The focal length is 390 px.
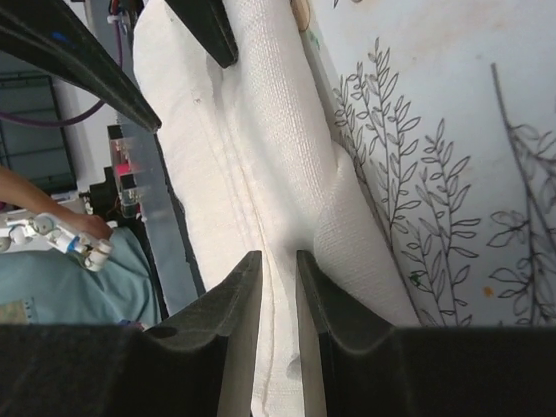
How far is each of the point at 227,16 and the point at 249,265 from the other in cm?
9.2

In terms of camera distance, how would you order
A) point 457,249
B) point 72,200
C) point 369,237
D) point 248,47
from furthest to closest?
1. point 72,200
2. point 248,47
3. point 369,237
4. point 457,249

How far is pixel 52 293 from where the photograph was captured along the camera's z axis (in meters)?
0.96

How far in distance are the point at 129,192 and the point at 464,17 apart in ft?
2.67

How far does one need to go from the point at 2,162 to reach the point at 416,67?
2.40 m

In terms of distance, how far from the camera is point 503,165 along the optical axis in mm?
73

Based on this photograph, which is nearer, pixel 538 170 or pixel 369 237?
pixel 538 170

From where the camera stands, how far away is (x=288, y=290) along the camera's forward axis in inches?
6.27

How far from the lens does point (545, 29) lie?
6.2 centimetres

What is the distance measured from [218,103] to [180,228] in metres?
0.24

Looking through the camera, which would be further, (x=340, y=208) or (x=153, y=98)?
(x=153, y=98)

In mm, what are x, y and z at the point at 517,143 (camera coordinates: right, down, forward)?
(43, -12, 70)

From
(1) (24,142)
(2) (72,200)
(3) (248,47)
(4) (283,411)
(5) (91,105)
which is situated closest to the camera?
(3) (248,47)

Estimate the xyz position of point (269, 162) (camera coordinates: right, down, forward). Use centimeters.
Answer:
(-0.3, -1.7, 14.2)

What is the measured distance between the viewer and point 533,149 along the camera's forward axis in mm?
68

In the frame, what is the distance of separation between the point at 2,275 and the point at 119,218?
0.29m

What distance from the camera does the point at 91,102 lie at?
2260mm

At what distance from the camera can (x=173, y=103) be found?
22.3cm

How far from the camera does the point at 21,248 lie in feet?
3.35

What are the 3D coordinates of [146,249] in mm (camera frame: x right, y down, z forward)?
(-340, 106, 1017)

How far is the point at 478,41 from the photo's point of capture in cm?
7.2

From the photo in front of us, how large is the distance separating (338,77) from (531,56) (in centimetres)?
5.6

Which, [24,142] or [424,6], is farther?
[24,142]
